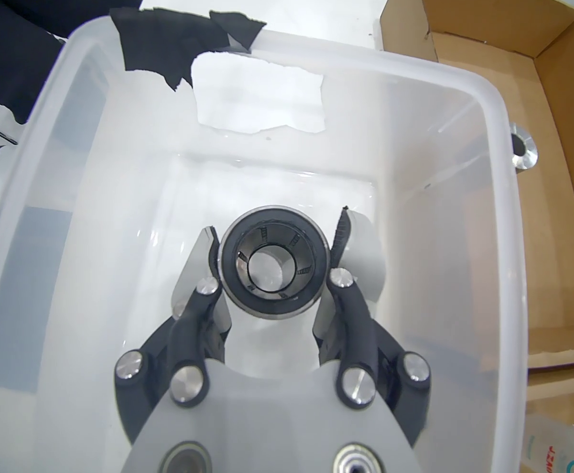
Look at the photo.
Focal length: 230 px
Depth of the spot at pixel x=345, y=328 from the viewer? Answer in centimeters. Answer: About 7.4 centimetres.
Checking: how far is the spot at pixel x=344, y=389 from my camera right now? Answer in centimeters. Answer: About 5.7 centimetres.
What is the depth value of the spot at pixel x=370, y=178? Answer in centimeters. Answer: About 18.5 centimetres.
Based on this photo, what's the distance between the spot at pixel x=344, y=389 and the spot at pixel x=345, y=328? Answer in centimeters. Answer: About 2.0 centimetres.
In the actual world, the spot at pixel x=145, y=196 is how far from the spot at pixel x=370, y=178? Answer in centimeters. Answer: About 17.6 centimetres.
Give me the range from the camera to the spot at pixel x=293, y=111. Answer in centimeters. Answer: About 19.5 centimetres.
